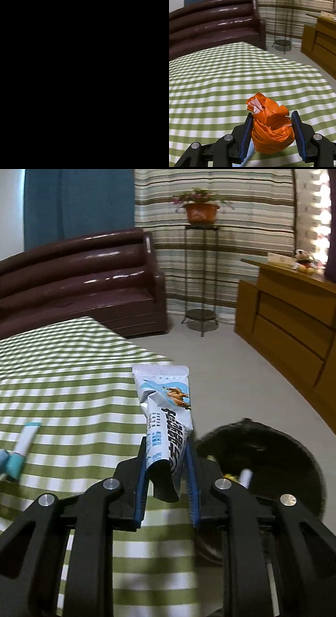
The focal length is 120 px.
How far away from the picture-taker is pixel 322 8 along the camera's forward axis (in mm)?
1366

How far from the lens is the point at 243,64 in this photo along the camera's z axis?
1.264 feet

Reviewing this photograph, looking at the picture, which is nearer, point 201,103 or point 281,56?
point 201,103

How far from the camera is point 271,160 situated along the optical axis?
5.63 inches

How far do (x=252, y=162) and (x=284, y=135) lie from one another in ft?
0.315

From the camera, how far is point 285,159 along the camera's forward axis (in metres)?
0.140

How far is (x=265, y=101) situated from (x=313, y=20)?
204.3cm

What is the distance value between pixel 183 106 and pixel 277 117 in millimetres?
240

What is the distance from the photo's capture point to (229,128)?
0.194 metres

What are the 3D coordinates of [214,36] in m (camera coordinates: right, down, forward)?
(-0.610, -0.704, 1.595)

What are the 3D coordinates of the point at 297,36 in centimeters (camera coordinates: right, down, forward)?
(77.9, -85.3, 180.7)

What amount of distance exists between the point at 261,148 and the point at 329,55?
1451mm

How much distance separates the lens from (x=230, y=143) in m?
0.072

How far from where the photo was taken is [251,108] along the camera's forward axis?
0.111 m

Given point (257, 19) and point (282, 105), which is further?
point (257, 19)

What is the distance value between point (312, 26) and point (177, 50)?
2021mm

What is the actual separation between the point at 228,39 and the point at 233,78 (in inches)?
55.02

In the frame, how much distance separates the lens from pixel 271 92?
0.254m

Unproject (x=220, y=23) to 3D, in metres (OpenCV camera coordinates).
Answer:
(-0.600, -1.026, 1.743)

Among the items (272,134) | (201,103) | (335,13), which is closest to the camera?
(272,134)

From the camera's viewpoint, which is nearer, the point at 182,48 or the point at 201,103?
the point at 201,103

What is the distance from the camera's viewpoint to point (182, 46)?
147.3cm

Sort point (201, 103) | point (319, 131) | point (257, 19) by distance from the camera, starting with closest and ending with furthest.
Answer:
point (319, 131) < point (201, 103) < point (257, 19)
